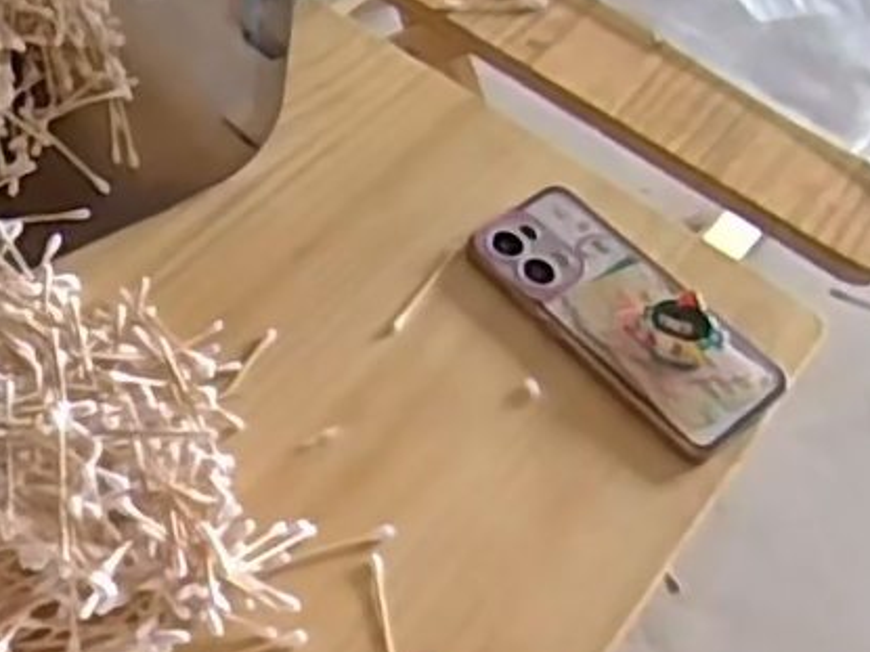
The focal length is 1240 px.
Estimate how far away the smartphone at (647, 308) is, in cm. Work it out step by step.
Opposite edges: (505, 211), (747, 428)
Physical size parallel to the image plane: about 16.8 cm
Apparent size = sqrt((747 - 505)^2 + (428 - 211)^2) = 325 px
Distance from the camera = focal length * physical size / apparent size = 1240 * 16.8 / 325 = 64.1 cm
